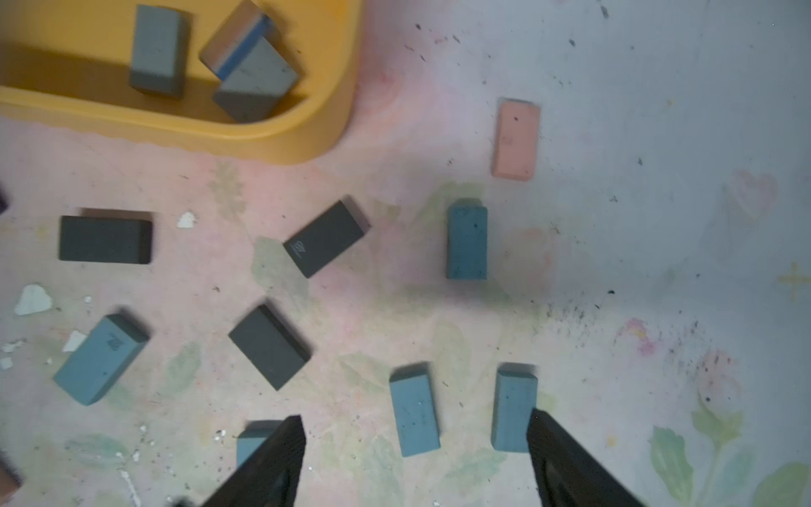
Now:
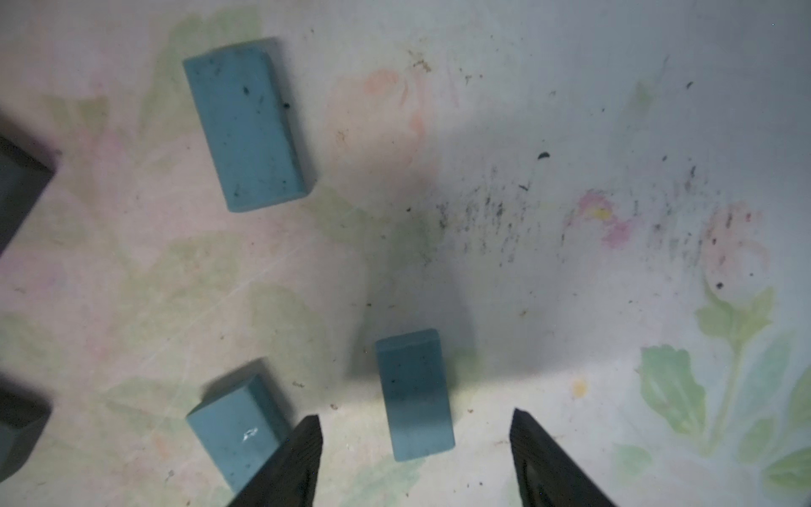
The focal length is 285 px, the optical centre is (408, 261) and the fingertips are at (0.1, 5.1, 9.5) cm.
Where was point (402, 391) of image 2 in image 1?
[510, 405]
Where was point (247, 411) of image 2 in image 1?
[424, 389]
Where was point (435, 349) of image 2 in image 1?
[534, 385]
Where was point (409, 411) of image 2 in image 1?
[511, 419]
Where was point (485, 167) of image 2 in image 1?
[578, 290]
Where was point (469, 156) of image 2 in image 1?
[570, 281]
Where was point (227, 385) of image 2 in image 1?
[410, 371]
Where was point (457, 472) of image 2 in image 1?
[523, 475]
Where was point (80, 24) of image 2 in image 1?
[402, 173]
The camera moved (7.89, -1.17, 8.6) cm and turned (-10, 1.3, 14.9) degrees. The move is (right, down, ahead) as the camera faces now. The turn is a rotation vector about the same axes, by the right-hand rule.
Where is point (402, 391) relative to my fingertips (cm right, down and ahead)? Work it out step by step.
In image 1: (510, 405)
Lens distortion: small
Without the rotation = (510, 405) rotated by (10, -1.3, -14.9) degrees = (522, 319)
Disparity in x = 522 − 402 = 120 px
Pixels from centre = 522 − 408 = 114 px
Depth = (focal length × move right − pixels from centre × move ahead) ÷ disparity = (285 × 7.89 − 114 × 8.6) ÷ 120 = (2248.65 − 980.4) ÷ 120 = 1268.25 ÷ 120 = 10.6 cm
Right of the camera ≈ -0.2 cm
Down from the camera ≈ 4.5 cm
From the fingertips = (right, down, depth) − fingertips = (-0.2, 4.5, 10.6) − (0.1, 5.1, 9.5) = (-0.3, -0.6, 1.1) cm
Between the fingers? maybe
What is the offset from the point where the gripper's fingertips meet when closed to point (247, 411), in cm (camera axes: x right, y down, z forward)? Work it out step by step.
In image 1: (424, 389)
Lens distortion: small
Without the rotation = (424, 389) rotated by (10, -1.3, -14.9) degrees = (441, 326)
Disparity in x = 441 − 247 = 194 px
Pixels from centre = 441 − 408 = 33 px
Depth = (focal length × move right − pixels from centre × move ahead) ÷ disparity = (285 × 7.89 − 33 × 8.6) ÷ 194 = (2248.65 − 283.8) ÷ 194 = 1964.85 ÷ 194 = 10.1 cm
Right of the camera ≈ -5.7 cm
Down from the camera ≈ 5.0 cm
From the fingertips = (right, down, depth) − fingertips = (-5.7, 5.0, 10.1) − (0.1, 5.1, 9.5) = (-5.8, -0.1, 0.6) cm
Between the fingers? no
